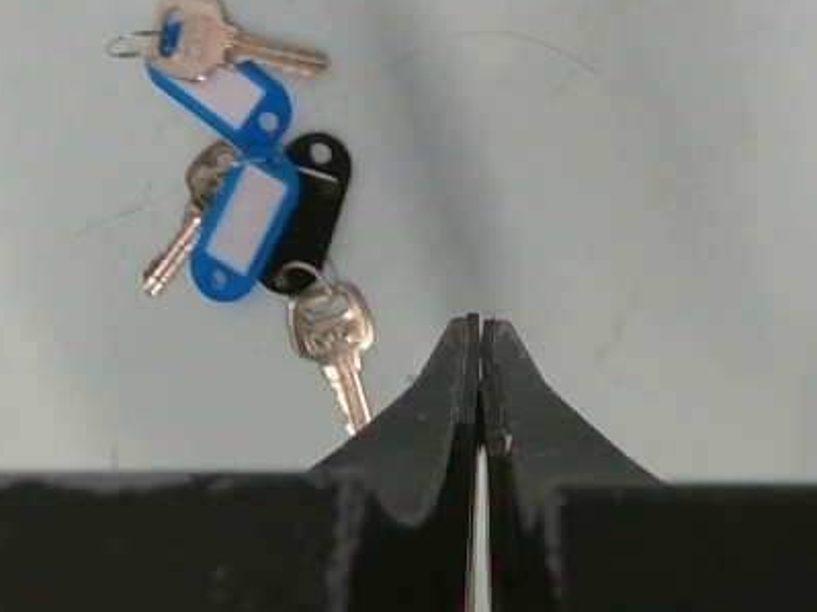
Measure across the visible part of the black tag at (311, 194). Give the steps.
True size ≈ 4.8 cm
Opposite edges: (293, 293), (323, 135)
Size in pixels = √((323 − 293)² + (293 − 135)²) = 161 px
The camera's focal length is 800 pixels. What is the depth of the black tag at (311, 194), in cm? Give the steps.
Depth = focal length × true size / size in pixels = 800 × 4.8 / 161 = 23.9 cm
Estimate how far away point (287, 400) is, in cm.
24.6
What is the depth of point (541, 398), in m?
0.105
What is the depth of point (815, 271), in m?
0.226
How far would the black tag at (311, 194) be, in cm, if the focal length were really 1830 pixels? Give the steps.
Depth = focal length × true size / size in pixels = 1830 × 4.8 / 161 = 54.6 cm
